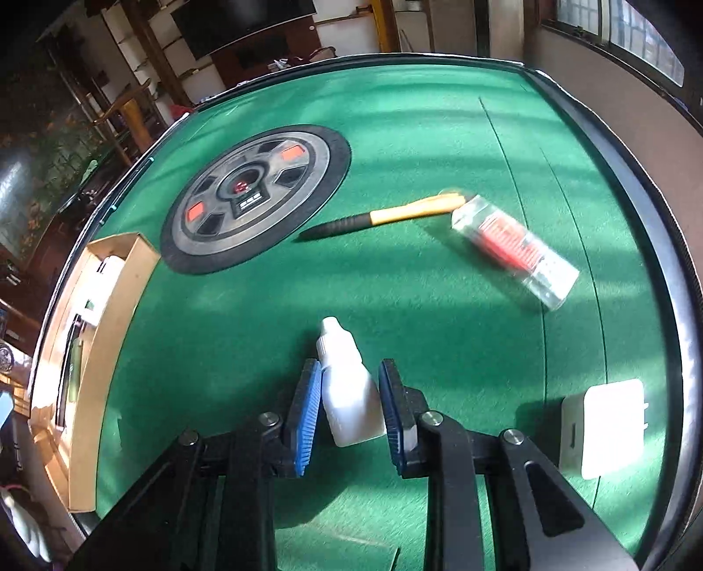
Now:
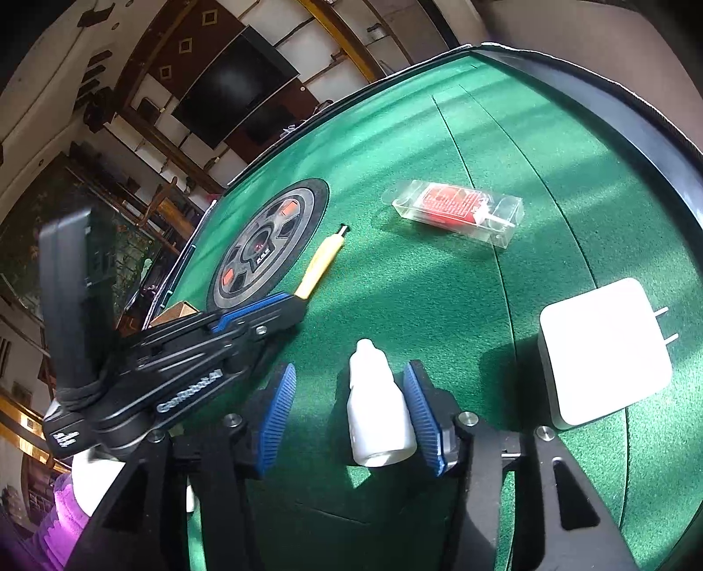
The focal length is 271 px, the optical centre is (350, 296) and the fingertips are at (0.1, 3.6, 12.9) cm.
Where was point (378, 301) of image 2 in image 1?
[417, 318]
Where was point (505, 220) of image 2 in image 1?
[555, 282]
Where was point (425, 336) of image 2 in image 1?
[467, 373]
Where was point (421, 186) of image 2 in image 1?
[485, 207]
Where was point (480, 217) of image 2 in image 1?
[537, 269]
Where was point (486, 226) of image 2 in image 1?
[539, 280]
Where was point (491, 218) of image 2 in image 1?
[544, 274]
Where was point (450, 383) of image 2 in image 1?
[488, 426]
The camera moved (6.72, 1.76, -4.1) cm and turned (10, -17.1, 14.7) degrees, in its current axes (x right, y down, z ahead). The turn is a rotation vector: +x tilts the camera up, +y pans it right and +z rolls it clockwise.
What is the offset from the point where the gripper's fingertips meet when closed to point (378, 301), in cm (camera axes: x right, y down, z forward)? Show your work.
In image 1: (417, 318)
Lens distortion: small
Without the rotation = (417, 318) rotated by (-10, 17.1, -14.7) degrees = (526, 341)
Parallax in x = 526 − 378 = 148 px
Pixels from centre = 526 − 350 = 176 px
Depth = (focal length × move right − pixels from centre × move ahead) / parallax = (271 × 6.72 − 176 × (-4.1)) / 148 = (1821.12 − (-721.6)) / 148 = 2542.72 / 148 = 17.2 cm
Right of the camera = (x − centre x) × depth / focal length = (378 − 350) × 17.2 / 271 = 1.8 cm
Down from the camera = (y − centre y) × depth / focal length = (301 − 296) × 17.2 / 271 = 0.3 cm
From the fingertips = (right, down, depth) − fingertips = (1.8, 0.3, 17.2) − (0.1, 3.6, 12.9) = (1.7, -3.3, 4.3) cm
Is that point where the fingertips would close? no
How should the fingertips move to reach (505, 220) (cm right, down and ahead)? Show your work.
In image 1: (555, 282)
Lens distortion: too large to triangulate
Depth by eye ≈ 12.0 cm
Right of the camera ≈ 8.0 cm
Down from the camera ≈ -3.9 cm
From the fingertips = (right, down, depth) − fingertips = (8.0, -3.9, 12.0) − (0.1, 3.6, 12.9) = (7.9, -7.5, -0.9) cm
Is that point where the fingertips would close? no
